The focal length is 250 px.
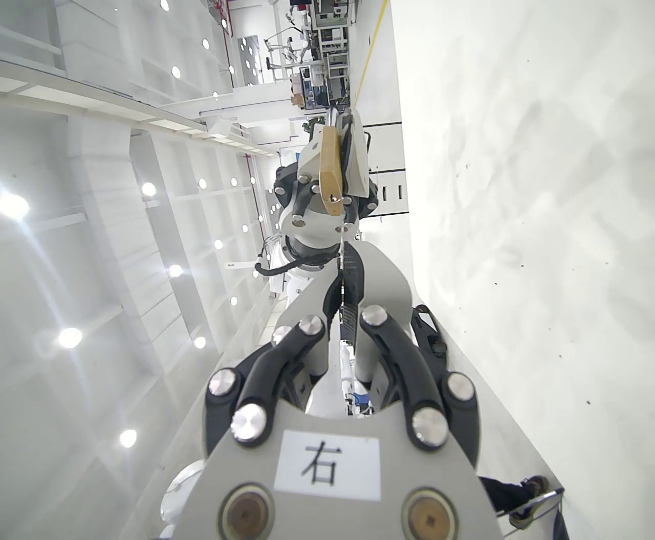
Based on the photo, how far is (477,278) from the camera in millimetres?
283

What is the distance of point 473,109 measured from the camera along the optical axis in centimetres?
23.5

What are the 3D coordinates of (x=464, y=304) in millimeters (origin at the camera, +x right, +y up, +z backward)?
(177, -67, -326)

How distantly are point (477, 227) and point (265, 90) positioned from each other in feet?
17.70

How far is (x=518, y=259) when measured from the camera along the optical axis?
0.21 m

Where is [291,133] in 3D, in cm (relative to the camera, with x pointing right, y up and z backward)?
(-97.3, 286.3, -571.7)

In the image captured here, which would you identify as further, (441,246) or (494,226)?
(441,246)

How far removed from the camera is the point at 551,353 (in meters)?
0.18

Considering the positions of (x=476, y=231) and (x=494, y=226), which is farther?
(x=476, y=231)

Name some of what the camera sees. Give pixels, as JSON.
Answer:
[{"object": "padlock", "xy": [330, 163]}, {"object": "key", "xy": [340, 240]}]

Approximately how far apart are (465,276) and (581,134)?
205 millimetres

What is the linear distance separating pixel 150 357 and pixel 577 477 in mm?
4310

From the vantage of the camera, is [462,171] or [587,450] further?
[462,171]

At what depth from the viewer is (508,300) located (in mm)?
231

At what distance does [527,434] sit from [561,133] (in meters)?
0.27

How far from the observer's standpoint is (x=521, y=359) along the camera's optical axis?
224 mm

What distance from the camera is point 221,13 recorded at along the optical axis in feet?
15.42

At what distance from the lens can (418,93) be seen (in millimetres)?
359
